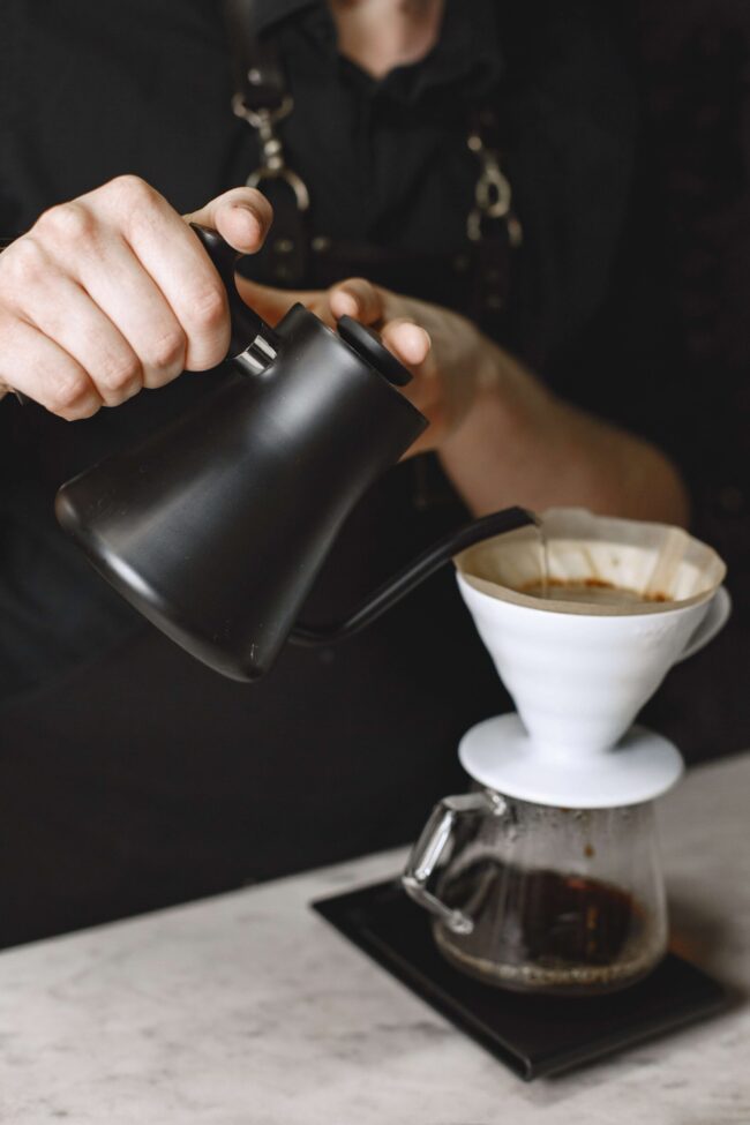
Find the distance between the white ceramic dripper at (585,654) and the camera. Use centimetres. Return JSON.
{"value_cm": 85.4}
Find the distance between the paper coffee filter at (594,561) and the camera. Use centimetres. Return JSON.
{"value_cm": 93.8}
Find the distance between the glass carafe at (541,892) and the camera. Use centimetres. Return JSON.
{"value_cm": 90.5}
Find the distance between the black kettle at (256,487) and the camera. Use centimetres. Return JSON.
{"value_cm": 77.2}
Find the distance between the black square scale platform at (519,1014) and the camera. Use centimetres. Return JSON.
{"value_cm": 90.0}
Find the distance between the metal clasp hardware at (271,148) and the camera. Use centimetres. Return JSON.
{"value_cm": 108.7}
